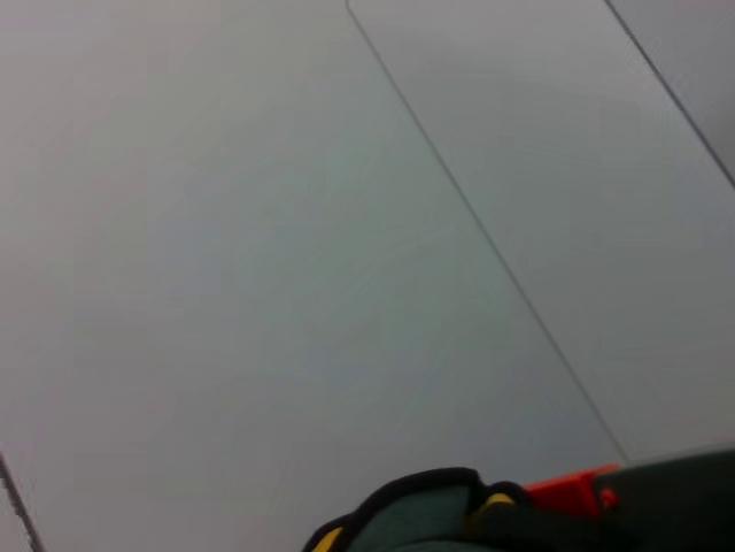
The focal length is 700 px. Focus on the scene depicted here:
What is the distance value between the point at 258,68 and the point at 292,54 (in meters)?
0.022

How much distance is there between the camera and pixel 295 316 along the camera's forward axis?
0.410m

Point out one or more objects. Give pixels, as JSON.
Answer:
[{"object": "towel", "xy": [419, 519]}]

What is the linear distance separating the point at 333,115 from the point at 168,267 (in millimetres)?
136

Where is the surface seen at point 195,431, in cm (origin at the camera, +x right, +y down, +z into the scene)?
(-9.3, 8.7, 39.9)

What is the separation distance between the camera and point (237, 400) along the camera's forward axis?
15.84 inches

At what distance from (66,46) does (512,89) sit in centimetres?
27.4

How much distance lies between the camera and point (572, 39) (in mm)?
447

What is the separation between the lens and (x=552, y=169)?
433 millimetres

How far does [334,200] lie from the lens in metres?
0.423

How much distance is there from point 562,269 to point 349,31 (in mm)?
198

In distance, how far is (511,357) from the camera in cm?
41.5

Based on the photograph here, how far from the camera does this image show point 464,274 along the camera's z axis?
421mm

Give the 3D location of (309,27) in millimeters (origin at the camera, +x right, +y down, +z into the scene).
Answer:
(-31, -157, 439)

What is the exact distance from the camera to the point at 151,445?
39.7 centimetres
